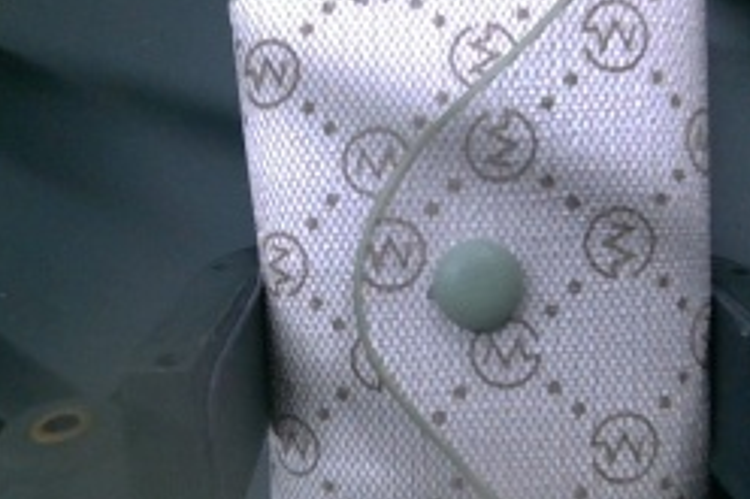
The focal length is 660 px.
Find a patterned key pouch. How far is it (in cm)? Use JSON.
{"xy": [476, 267], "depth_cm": 7.6}
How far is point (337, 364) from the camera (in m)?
0.081
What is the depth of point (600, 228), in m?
0.076
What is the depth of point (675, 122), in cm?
7.5
